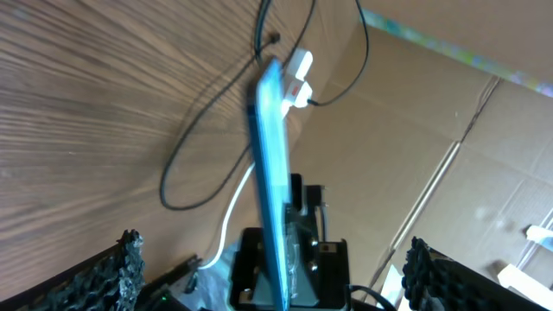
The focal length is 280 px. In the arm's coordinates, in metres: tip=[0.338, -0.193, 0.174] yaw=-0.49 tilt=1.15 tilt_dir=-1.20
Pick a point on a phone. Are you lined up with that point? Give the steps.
Phone: pixel (265, 90)
Spot straight below the gripper: left of the picture
Offset right in the picture ≈ 0.055 m
Offset up in the picture ≈ 0.005 m
Picture right, in the arm's axes = (cos(yaw), sin(yaw)) = (cos(-0.49), sin(-0.49)) = (0.882, -0.471)
Picture up, in the arm's axes = (-sin(yaw), cos(yaw)) = (0.471, 0.882)
Move = offset right · picture right + offset up · picture up = 0.055 · (0.882, -0.471) + 0.005 · (0.471, 0.882) = (0.051, -0.021) m
New position = tip + move = (0.338, -0.193) + (0.051, -0.021) = (0.389, -0.214) m
Length of the move = √(0.051² + (-0.021)²) = 0.055 m
Lined up (within 0.02 m)? 0.055 ≥ 0.02, so no
